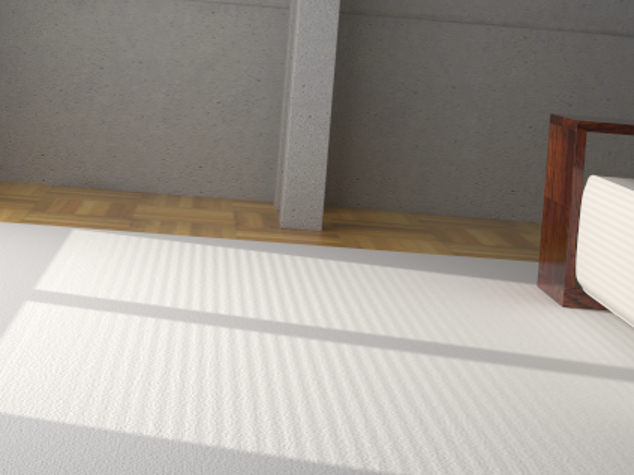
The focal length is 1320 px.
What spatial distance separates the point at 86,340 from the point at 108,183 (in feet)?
11.3

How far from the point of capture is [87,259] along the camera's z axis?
17.4 feet

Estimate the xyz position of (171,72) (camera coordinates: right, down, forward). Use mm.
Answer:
(-810, -911, 7333)

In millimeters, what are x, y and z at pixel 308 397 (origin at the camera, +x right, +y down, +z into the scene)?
(-26, 420, 3667)

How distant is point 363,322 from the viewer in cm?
464

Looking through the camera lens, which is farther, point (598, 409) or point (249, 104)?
point (249, 104)

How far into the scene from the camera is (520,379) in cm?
407

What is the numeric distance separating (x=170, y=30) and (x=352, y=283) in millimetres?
2564

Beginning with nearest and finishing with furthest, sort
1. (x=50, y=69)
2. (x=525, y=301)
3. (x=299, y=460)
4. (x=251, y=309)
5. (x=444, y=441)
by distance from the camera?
(x=299, y=460) → (x=444, y=441) → (x=251, y=309) → (x=525, y=301) → (x=50, y=69)

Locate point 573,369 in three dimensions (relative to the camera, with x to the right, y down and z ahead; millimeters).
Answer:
(789, 396, 4262)

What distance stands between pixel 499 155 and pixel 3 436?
4.86 metres

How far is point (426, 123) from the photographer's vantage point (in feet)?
24.6

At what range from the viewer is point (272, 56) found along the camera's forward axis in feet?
24.2

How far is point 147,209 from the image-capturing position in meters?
6.81

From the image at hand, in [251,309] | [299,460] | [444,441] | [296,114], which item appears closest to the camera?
[299,460]

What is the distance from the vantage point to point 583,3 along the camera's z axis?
24.5 feet

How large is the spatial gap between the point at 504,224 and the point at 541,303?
2195 millimetres

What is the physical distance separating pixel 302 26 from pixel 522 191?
187cm

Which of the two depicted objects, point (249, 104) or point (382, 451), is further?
point (249, 104)

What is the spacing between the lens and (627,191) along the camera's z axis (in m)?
4.67

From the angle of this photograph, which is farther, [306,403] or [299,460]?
[306,403]

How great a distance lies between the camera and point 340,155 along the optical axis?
7481mm

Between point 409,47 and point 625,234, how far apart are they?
3.05 meters
